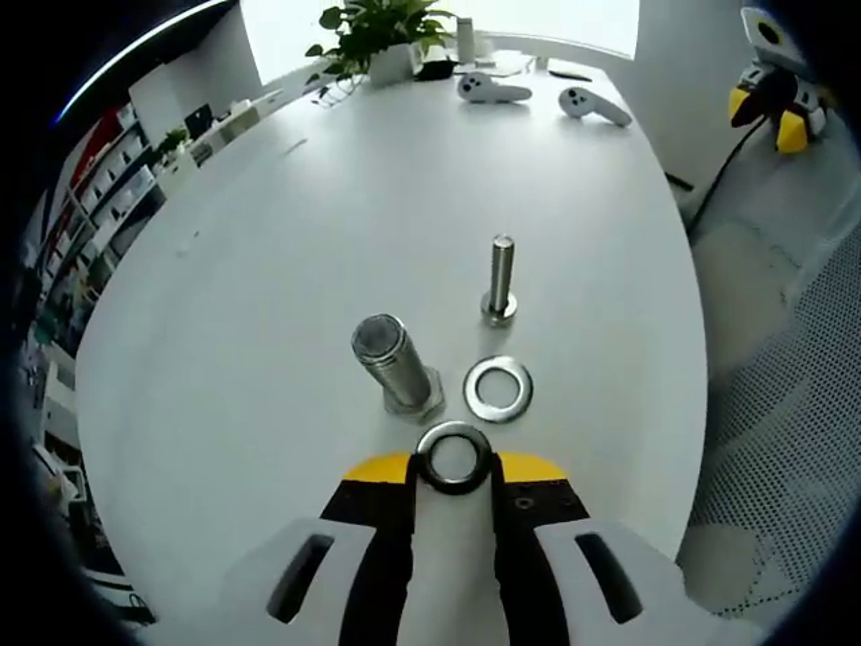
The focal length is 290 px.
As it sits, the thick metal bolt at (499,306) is 2.4 in tall.
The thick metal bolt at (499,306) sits 5.9 in from the camera.
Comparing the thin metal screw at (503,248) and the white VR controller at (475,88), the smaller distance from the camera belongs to the thin metal screw.
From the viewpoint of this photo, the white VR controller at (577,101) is 12.7 in away.
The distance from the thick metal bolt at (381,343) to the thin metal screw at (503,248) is 2.5 in.
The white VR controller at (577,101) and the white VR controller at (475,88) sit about 7.0 in from each other.
